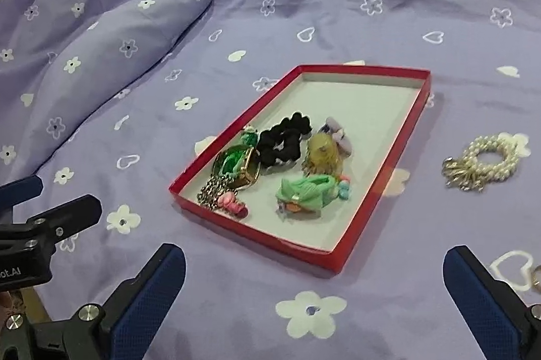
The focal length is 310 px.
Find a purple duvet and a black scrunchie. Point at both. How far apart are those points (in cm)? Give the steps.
Purple duvet: pixel (94, 51), depth ≈ 54.0 cm
Black scrunchie: pixel (287, 135), depth ≈ 35.7 cm
Gap in the image plane ≈ 50.5 cm
Depth gap = 54.0 - 35.7 = 18.3 cm
Total distance = sqrt(gap in the image plane^2 + depth gap^2) = sqrt(50.5^2 + 18.3^2) = 53.7 cm
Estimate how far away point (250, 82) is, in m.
0.504
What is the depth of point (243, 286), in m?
0.208
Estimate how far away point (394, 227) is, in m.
0.246
